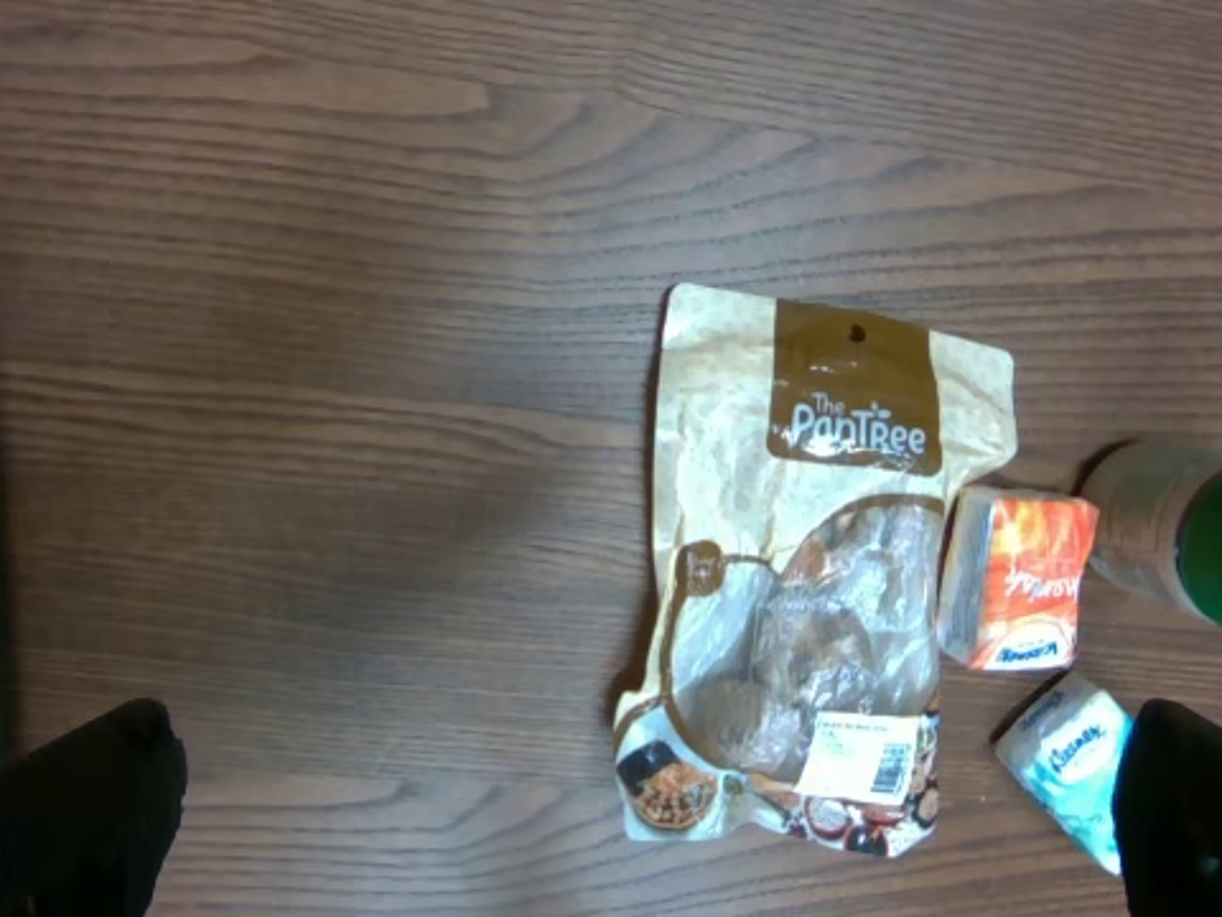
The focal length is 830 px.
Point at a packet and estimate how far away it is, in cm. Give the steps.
Position in the image: (833, 408)
Opposite edges: (784, 832), (848, 312)
Size in pixels = sqrt((848 - 784)**2 + (832 - 312)**2) = 524 px
Actual size ~ 21.4 cm
Depth = focal length * actual size / size in pixels = 830 * 21.4 / 524 = 33.9 cm
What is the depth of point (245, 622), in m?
0.332
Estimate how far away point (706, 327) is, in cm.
32.9
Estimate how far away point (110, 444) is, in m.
0.317
